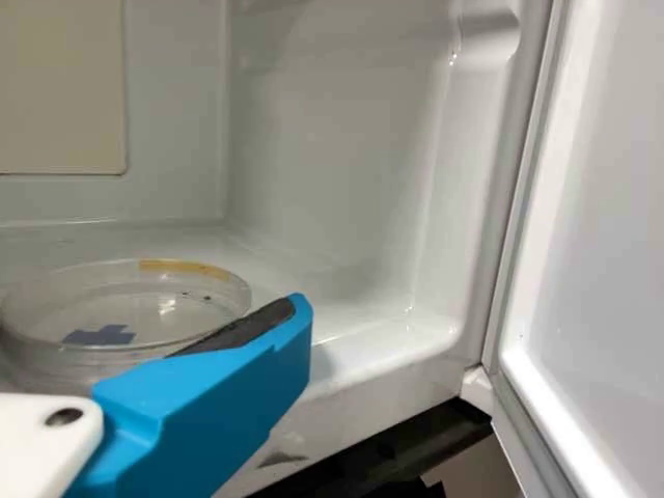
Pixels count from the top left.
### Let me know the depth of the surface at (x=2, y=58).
28.8 cm

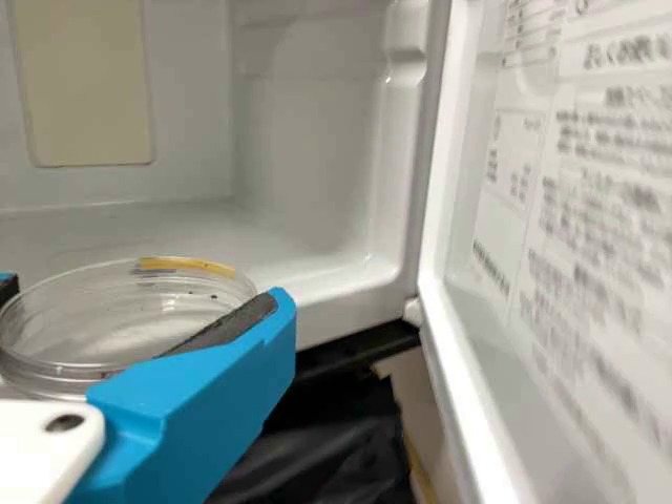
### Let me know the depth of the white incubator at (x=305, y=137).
39.0 cm

